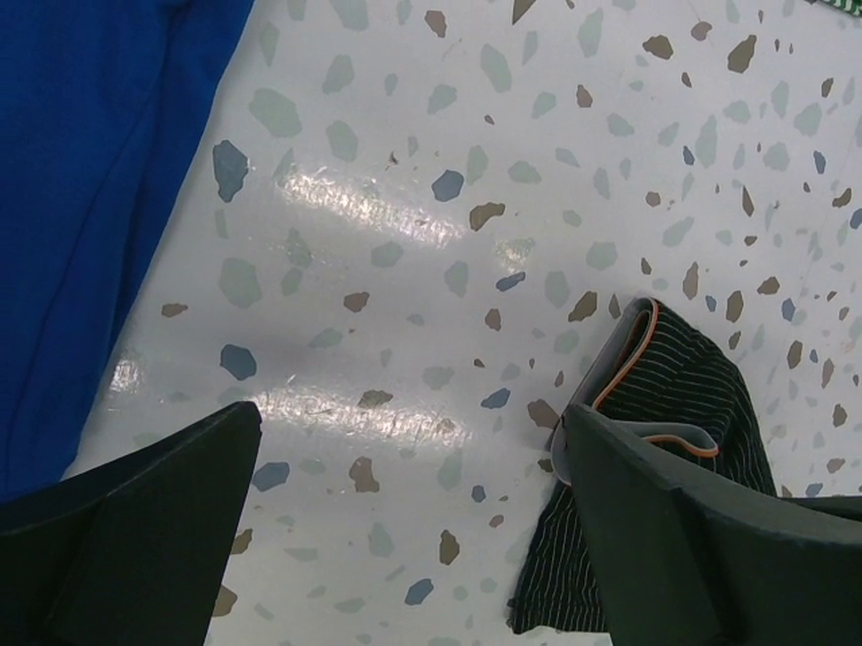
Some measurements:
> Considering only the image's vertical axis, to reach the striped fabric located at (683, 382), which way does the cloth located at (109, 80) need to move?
down
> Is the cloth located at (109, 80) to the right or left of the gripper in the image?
left
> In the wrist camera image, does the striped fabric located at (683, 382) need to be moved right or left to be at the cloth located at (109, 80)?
left
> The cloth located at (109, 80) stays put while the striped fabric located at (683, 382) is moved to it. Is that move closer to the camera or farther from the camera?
closer
